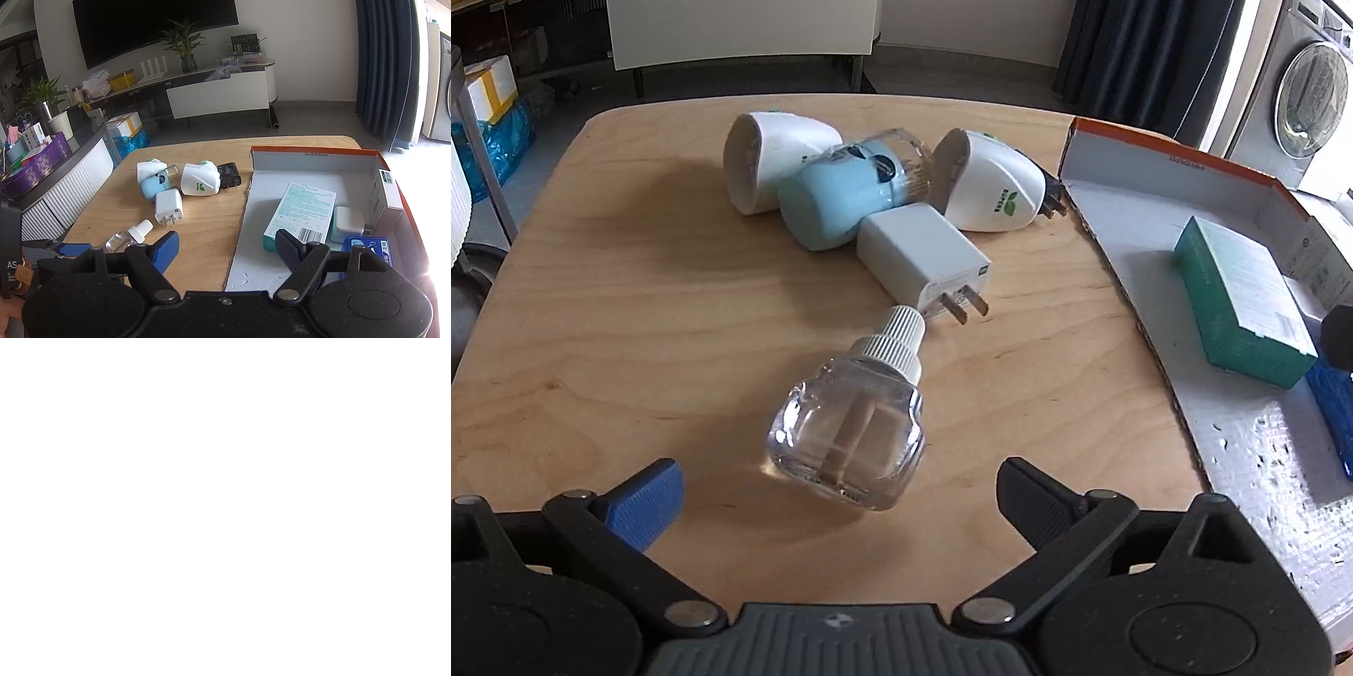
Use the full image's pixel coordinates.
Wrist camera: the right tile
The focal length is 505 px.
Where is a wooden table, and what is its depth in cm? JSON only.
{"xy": [609, 326], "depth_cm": 20.2}
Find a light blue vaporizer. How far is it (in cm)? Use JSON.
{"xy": [837, 200], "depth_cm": 21.0}
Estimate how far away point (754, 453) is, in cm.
17.0
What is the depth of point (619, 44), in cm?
87.3
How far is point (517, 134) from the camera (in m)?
0.943
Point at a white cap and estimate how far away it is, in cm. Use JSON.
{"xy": [889, 347], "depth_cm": 16.8}
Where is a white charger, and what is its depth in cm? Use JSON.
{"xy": [922, 257], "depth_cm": 20.2}
